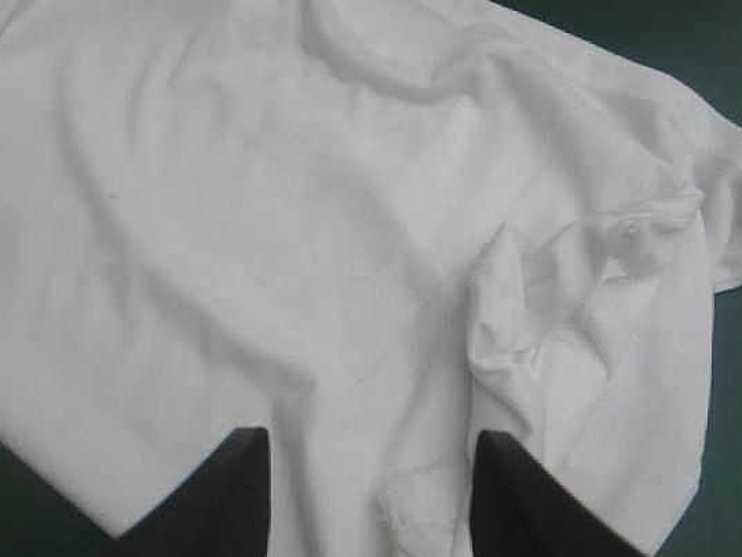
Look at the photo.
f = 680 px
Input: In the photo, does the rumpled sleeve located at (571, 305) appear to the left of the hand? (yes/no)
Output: no
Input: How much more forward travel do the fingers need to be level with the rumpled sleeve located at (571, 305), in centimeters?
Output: about 18.0cm
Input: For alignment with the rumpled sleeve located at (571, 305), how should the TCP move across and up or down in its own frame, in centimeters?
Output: 9.1cm right, then 3.7cm down
